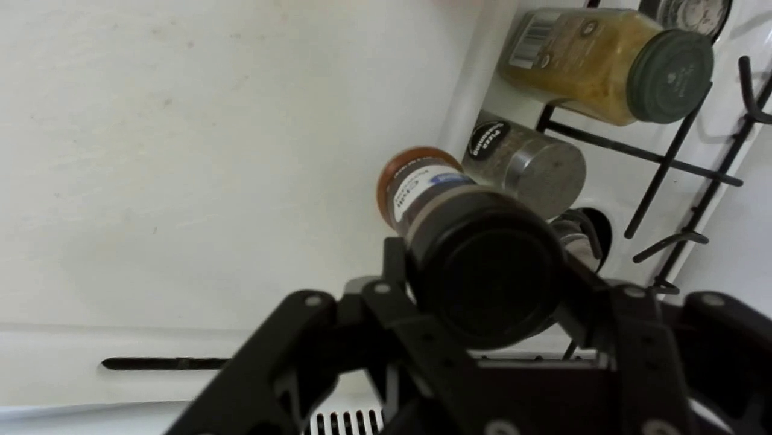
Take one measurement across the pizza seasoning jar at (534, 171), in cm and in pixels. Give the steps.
Real span ≈ 7.1 cm
Edge pixels: (467, 144), (580, 190)
Span in the image = sqrt((580 - 467)^2 + (190 - 144)^2) = 122 px
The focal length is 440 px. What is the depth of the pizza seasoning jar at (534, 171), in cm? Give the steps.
Depth = focal length * real span / span in the image = 440 * 7.1 / 122 = 25.6 cm
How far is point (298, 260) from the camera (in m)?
0.261
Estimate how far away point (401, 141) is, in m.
0.252
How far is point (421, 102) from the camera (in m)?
0.246
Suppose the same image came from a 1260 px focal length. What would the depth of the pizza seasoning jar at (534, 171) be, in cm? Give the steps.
Depth = focal length * real span / span in the image = 1260 * 7.1 / 122 = 73.3 cm
